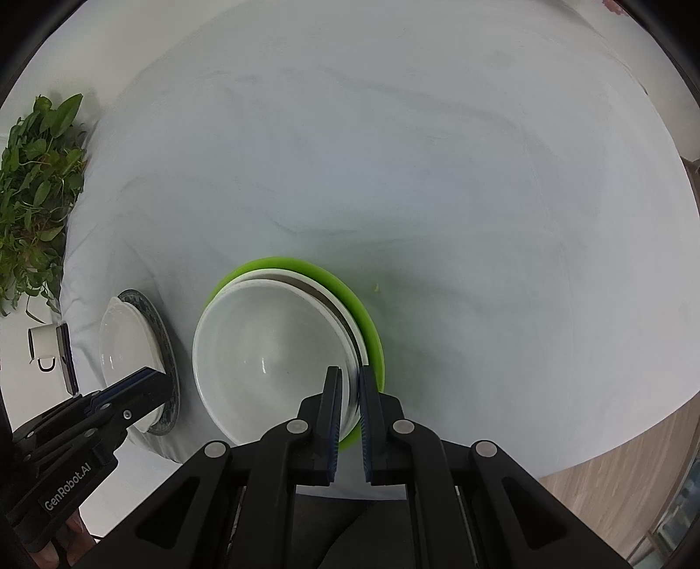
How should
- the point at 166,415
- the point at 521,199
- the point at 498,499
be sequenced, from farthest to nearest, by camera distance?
the point at 166,415, the point at 521,199, the point at 498,499

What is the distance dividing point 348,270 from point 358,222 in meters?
0.04

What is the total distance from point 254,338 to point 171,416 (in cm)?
22.0

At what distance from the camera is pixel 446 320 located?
18.9cm

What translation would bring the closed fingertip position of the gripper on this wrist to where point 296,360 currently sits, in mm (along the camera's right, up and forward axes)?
(-31, 3, 22)

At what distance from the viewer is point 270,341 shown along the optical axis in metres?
0.15

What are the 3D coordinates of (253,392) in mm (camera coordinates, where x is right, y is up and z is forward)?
(-57, -54, 148)

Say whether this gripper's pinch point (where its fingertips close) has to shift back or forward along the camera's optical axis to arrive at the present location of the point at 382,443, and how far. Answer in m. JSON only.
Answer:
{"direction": "back", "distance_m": 0.059}

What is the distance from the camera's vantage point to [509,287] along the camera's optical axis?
0.17 m

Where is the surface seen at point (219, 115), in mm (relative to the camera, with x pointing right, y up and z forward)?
(-164, 238, 253)

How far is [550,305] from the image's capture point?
165 millimetres

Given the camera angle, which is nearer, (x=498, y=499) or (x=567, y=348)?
(x=498, y=499)

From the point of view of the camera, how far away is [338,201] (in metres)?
0.21

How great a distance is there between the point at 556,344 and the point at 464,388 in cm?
8.5

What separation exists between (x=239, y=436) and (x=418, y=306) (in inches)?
5.93

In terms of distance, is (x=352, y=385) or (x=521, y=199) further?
(x=521, y=199)

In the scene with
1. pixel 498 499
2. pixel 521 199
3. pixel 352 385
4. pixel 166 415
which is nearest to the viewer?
pixel 498 499

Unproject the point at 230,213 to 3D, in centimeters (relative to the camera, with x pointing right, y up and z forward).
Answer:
(-11.9, 8.9, 24.2)

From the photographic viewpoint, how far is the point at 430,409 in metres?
0.19

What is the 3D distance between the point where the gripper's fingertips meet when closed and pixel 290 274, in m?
0.06

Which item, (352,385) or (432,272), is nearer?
(352,385)

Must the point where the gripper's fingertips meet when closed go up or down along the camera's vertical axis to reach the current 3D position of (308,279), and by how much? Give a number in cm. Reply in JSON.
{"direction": "up", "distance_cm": 4.7}

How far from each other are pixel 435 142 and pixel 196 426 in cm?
39.0

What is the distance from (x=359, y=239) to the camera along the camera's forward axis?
207mm

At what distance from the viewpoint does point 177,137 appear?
278 millimetres

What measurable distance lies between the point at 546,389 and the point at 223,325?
23.6 cm

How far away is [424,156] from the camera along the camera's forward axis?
191 millimetres
